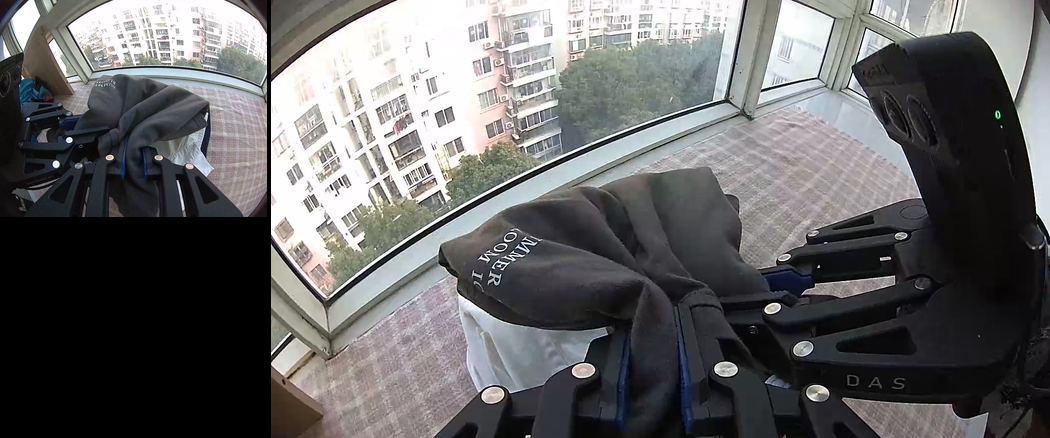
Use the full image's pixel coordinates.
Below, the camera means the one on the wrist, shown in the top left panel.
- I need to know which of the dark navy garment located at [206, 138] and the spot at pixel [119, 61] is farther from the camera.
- The spot at pixel [119, 61] is more distant.
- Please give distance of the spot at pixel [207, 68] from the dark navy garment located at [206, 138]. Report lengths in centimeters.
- Straight line: 25 centimeters.
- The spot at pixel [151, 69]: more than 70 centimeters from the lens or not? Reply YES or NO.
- NO
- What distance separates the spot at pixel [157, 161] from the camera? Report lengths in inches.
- 3 inches.
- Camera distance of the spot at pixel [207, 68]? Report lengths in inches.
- Maybe 11 inches.
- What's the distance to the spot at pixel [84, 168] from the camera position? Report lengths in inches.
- It's about 3 inches away.
